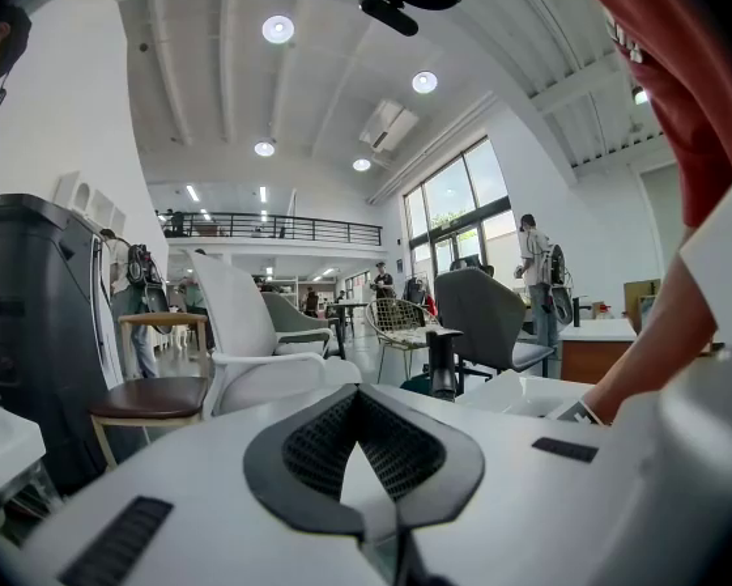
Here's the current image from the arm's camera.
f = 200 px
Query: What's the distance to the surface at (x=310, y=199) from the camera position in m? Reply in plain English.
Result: The surface at (x=310, y=199) sits 5.97 m from the camera.
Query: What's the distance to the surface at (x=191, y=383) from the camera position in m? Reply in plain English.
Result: The surface at (x=191, y=383) sits 0.55 m from the camera.
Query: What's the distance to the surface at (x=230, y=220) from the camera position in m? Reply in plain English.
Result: The surface at (x=230, y=220) sits 4.91 m from the camera.
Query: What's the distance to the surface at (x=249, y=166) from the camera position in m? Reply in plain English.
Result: The surface at (x=249, y=166) sits 4.92 m from the camera.
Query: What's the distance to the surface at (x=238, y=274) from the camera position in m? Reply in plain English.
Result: The surface at (x=238, y=274) sits 0.72 m from the camera.
